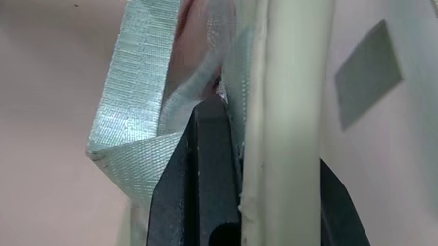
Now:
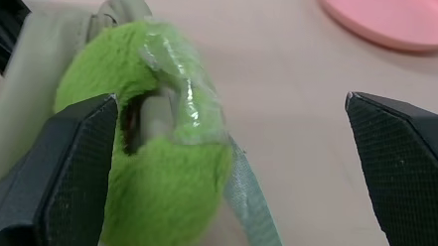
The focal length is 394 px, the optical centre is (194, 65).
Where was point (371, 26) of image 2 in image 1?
out of view
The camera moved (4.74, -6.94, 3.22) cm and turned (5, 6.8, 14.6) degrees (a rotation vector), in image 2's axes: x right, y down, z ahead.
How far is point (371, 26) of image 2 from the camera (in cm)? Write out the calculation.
In image 1: out of view, so can't triangulate
Depth by eye ≈ 47.4 cm
